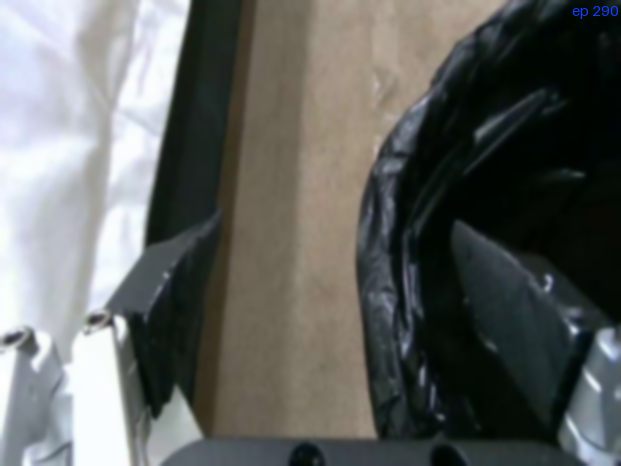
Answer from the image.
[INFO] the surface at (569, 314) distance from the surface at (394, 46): 58.4 cm
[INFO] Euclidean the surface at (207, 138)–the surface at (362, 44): 38.9 cm
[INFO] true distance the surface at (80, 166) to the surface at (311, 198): 40.8 cm
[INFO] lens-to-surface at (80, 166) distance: 16.8 cm
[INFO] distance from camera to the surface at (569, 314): 7.4 cm
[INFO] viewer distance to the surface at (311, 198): 55.5 cm
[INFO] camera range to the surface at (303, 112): 62.2 cm
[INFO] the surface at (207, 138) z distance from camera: 35.6 cm
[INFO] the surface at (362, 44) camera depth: 61.4 cm
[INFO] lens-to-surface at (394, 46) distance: 58.3 cm
